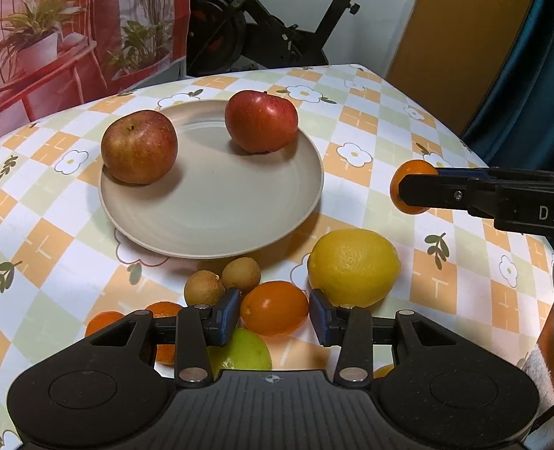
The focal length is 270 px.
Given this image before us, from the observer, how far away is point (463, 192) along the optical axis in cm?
11.3

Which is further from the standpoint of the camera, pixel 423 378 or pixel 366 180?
pixel 366 180

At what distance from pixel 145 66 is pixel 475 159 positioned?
1.112 meters

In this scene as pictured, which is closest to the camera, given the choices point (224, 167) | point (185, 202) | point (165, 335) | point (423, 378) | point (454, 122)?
point (423, 378)

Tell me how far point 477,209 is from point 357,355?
0.094 m

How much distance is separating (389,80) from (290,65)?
0.524 m

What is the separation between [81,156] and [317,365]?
303mm

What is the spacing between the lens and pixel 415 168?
0.158 metres

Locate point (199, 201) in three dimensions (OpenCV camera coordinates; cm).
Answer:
(-6.4, -1.9, 21.9)

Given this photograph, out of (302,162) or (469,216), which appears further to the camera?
(469,216)

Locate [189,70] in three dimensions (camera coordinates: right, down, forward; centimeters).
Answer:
(-44.3, -79.0, 117.5)

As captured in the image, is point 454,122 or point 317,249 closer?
point 317,249

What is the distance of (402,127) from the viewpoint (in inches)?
14.25

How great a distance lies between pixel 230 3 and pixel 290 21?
351 mm

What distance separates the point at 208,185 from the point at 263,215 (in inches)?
2.22

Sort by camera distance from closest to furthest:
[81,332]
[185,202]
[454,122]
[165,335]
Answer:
[165,335]
[81,332]
[185,202]
[454,122]

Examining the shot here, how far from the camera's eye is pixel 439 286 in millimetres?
211

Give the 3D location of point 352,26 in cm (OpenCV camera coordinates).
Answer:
(37.6, -98.1, 104.1)

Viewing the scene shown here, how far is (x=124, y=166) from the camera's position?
0.603 ft

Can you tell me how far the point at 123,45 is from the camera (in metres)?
0.685

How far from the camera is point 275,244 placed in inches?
8.35

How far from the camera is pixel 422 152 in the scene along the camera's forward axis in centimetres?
33.2

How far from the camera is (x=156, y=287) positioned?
176mm
